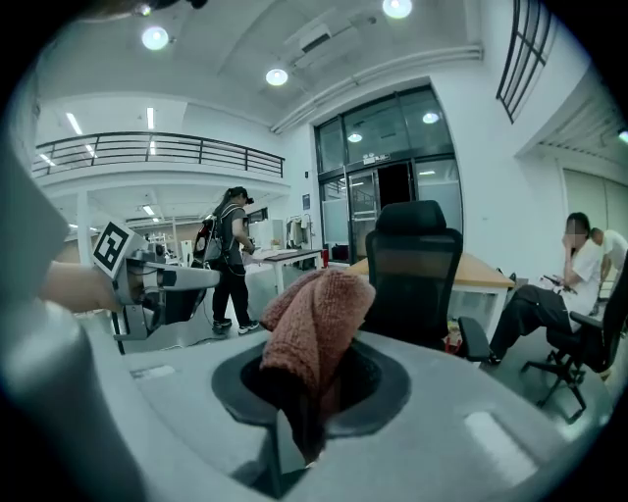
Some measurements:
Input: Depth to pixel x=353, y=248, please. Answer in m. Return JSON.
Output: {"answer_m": 3.79}
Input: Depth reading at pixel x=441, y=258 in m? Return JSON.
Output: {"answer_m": 0.59}
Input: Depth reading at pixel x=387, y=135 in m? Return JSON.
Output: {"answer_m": 2.74}
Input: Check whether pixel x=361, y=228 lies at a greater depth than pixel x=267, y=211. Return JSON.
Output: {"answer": false}
